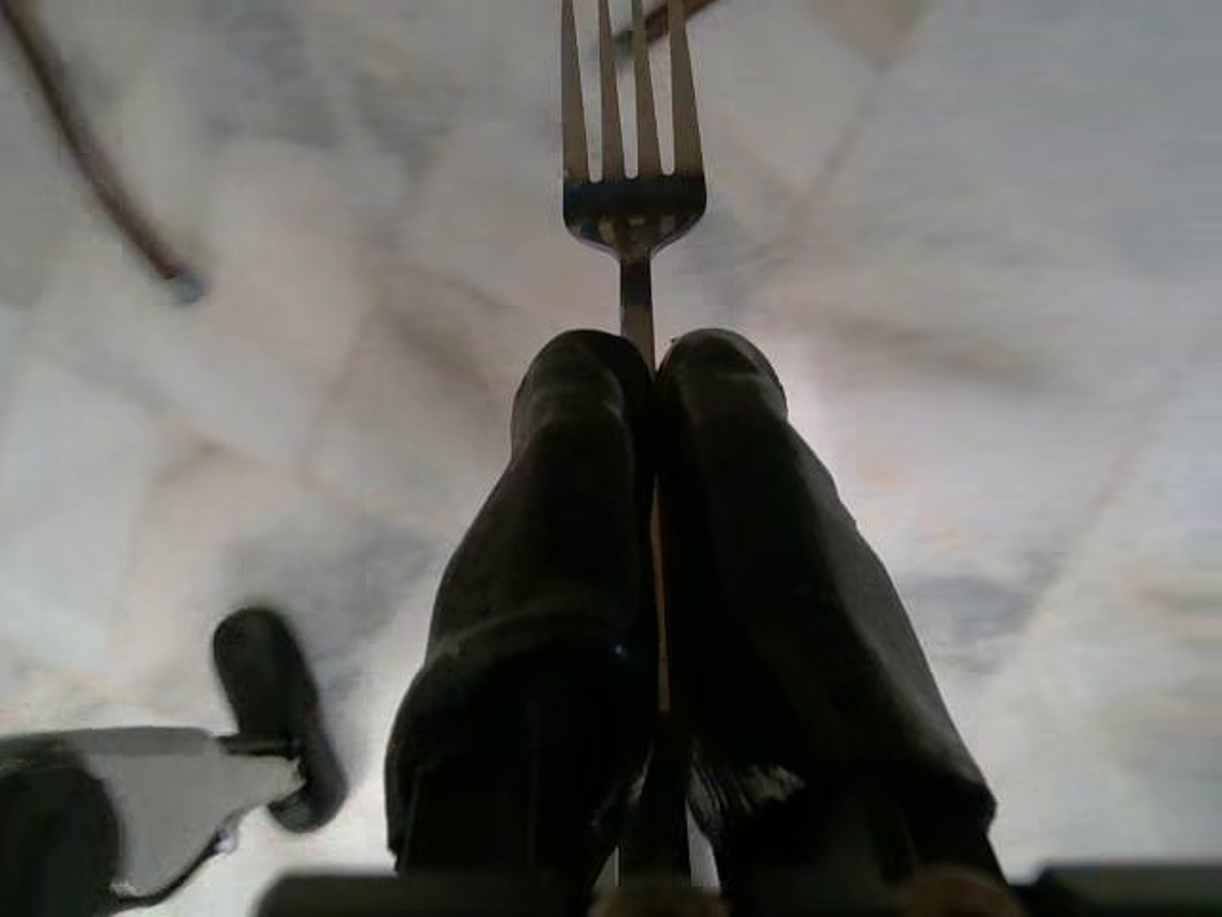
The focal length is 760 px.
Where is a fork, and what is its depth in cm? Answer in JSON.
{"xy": [621, 214], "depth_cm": 11.9}
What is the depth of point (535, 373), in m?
0.09
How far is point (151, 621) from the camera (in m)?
0.63
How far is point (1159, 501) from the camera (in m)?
0.56
